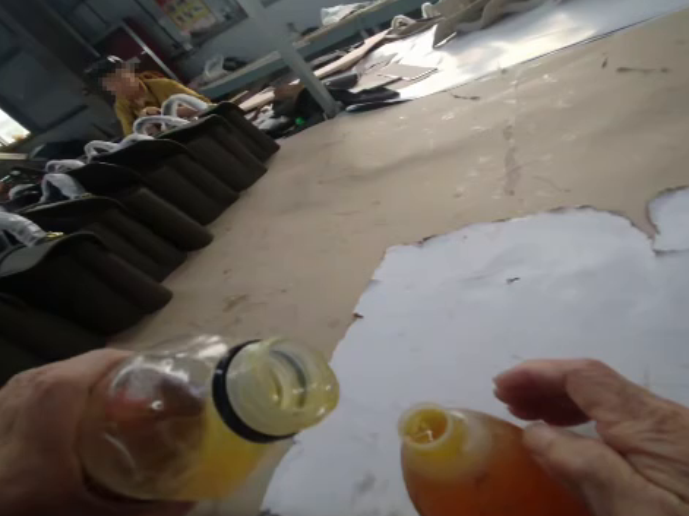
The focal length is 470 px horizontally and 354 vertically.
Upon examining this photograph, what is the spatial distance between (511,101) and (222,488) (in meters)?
0.659

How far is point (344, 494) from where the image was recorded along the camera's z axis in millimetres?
268

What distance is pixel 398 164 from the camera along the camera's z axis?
2.092ft

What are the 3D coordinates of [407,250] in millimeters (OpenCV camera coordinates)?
(61, -12, 451)

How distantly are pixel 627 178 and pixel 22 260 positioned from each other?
611 mm

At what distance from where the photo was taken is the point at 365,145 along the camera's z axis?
746 mm

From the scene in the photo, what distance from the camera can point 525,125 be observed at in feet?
1.824

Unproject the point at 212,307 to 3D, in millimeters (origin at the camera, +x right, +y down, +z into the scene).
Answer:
(-147, 70, 531)

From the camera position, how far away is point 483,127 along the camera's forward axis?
608 millimetres

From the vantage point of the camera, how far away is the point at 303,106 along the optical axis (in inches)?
39.69

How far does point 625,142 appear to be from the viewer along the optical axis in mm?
437

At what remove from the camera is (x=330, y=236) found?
1.818ft

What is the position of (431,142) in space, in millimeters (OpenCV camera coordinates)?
(123, -218, 644)

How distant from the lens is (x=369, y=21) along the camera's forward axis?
328.2 cm
